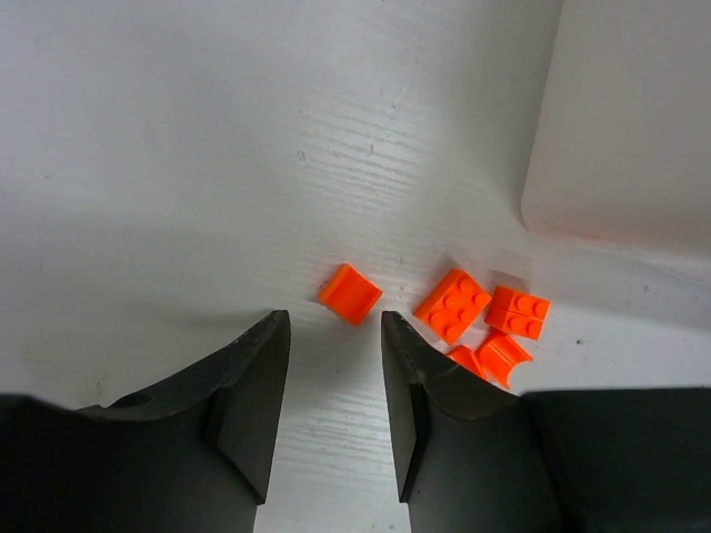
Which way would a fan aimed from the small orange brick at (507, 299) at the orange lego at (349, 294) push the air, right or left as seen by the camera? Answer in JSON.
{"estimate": "left"}
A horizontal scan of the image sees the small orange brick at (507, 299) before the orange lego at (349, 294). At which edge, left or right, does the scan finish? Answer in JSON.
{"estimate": "left"}
